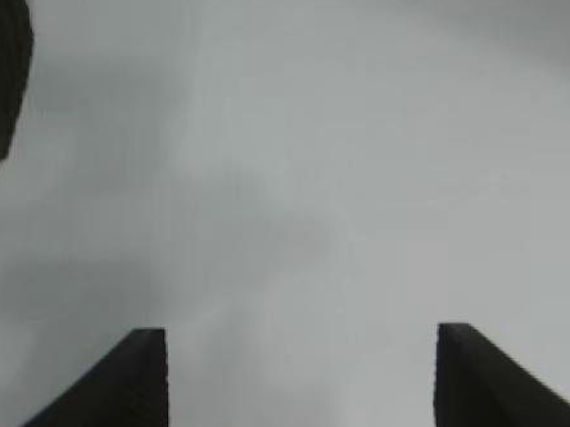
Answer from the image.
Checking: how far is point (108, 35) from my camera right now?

0.466 m

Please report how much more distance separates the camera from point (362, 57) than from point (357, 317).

0.101 m

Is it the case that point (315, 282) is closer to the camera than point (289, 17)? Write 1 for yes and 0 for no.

1

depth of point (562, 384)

0.325 m

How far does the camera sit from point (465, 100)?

0.425 m

